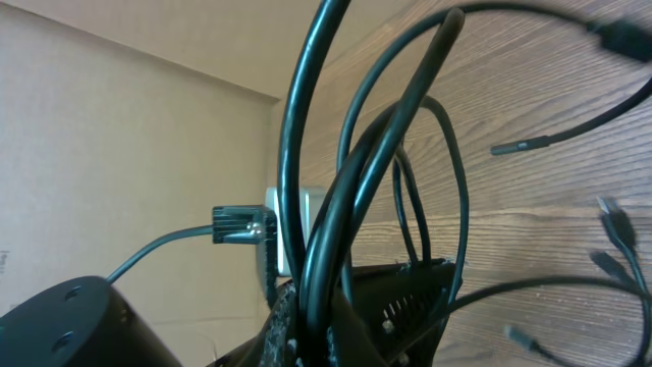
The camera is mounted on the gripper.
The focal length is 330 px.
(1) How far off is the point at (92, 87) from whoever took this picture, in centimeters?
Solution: 76.0 cm
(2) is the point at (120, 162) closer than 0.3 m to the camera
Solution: nope
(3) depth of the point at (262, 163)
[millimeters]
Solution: 986 mm
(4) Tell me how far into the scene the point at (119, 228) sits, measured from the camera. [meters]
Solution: 0.752 m
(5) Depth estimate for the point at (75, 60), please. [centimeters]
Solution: 74.8 cm
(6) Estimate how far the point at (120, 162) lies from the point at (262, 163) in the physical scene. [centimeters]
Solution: 36.4 cm
